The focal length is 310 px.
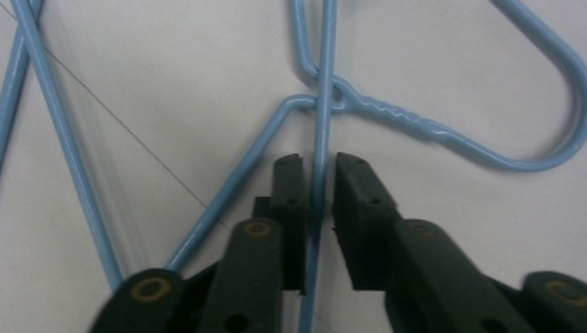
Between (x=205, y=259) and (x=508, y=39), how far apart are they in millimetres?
133

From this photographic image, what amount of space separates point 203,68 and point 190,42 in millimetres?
10

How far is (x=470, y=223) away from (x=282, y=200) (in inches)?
3.08

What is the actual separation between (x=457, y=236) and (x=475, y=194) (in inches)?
0.64

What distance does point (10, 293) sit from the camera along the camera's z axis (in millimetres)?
110

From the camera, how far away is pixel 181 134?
0.109 meters

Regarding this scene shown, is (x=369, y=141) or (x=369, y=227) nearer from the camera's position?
(x=369, y=227)

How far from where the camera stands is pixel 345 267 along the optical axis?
0.369ft

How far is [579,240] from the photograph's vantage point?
0.113 meters

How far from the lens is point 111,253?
11.0 cm

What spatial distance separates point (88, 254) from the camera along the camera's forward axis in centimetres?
11.1

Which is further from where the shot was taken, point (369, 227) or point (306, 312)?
point (306, 312)

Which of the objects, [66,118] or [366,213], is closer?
[366,213]

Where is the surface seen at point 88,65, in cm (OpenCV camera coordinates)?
(-7.2, -3.6, 10.8)

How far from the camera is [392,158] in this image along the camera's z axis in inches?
4.37

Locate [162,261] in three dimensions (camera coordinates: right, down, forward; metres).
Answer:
(-0.047, 0.034, 0.111)

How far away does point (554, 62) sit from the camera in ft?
0.363

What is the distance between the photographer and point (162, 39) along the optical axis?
10.8cm

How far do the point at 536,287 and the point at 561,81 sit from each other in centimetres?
9.3

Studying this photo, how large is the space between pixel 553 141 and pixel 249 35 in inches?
4.51

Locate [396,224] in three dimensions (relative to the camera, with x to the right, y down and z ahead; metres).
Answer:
(0.023, 0.013, 0.069)
